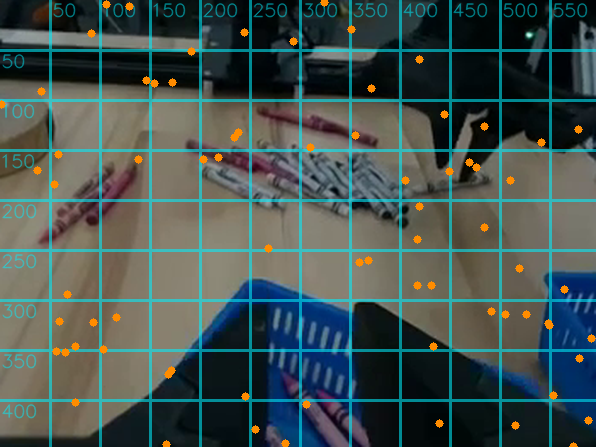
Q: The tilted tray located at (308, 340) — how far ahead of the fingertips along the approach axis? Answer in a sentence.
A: Ignoring sideways offset, the tilted tray located at (308, 340) is ahead of the fingertips along the tool axis by 16.2 centimetres.
